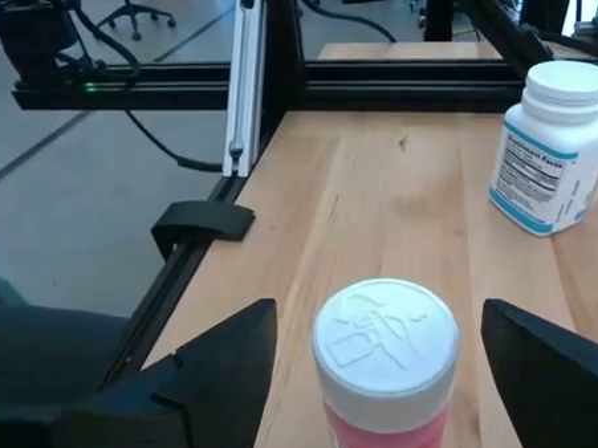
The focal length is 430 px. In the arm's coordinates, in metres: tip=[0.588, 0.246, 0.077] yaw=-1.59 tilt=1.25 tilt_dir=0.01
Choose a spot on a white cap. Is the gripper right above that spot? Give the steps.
White cap: at (387, 330)
Going straight down, the gripper lands at: (385, 324)
Offset right in the image ~ 0.001 m
Offset up in the image ~ -0.001 m
Image right, in the arm's axes = (cos(yaw), sin(yaw)) = (cos(-1.59), sin(-1.59)) = (-0.019, -1.000)
Image up, in the arm's axes = (-sin(yaw), cos(yaw)) = (1.000, -0.019)
Move = offset right * image right + offset up * image up = 0.001 * (-0.019, -1.000) + (-0.001) * (1.000, -0.019) = (-0.001, -0.001) m
New position = tip + move = (0.588, 0.246) + (-0.001, -0.001) = (0.587, 0.245) m
Length of the move = sqrt((-0.001)**2 + (-0.001)**2) = 0.001 m
Lined up (within 0.02 m)? 0.001 < 0.02, so yes
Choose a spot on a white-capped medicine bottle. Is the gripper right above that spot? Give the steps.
White-capped medicine bottle: at (557, 130)
Going straight down, the gripper lands at: (385, 324)
Offset right in the image ~ 0.093 m
Offset up in the image ~ 0.124 m
Image right, in the arm's axes = (cos(yaw), sin(yaw)) = (cos(-1.59), sin(-1.59)) = (-0.019, -1.000)
Image up, in the arm's axes = (-sin(yaw), cos(yaw)) = (1.000, -0.019)
Move = offset right * image right + offset up * image up = 0.093 * (-0.019, -1.000) + 0.124 * (1.000, -0.019) = (0.122, -0.095) m
New position = tip + move = (0.588, 0.246) + (0.122, -0.095) = (0.710, 0.151) m
Length of the move = sqrt(0.122**2 + (-0.095)**2) = 0.155 m
Lined up (within 0.02 m)? 0.155 >= 0.02, so no
